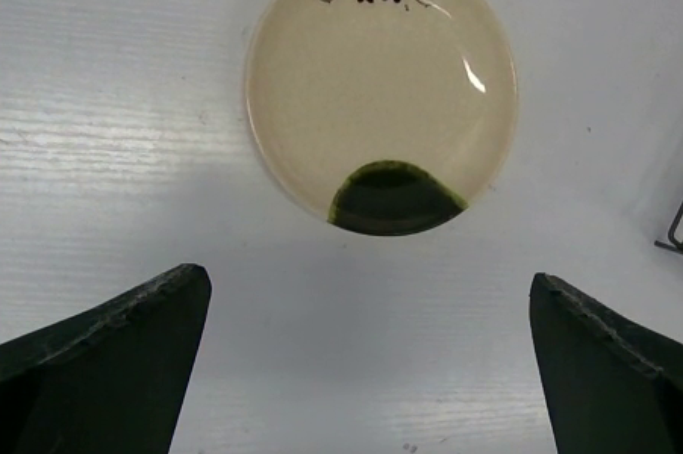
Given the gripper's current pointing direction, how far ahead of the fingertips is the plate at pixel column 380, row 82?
Around 17.6 cm forward.
